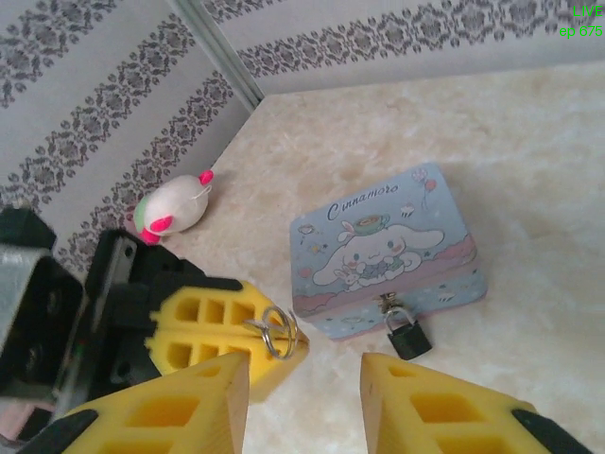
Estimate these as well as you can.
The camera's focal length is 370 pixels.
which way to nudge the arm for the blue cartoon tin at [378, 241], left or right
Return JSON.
{"result": "right"}
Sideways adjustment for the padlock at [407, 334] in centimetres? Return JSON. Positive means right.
{"right_cm": 9.6}
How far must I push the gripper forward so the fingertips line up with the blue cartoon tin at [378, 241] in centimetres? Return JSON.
{"result_cm": 24.7}
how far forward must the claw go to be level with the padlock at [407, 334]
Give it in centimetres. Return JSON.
{"result_cm": 19.5}
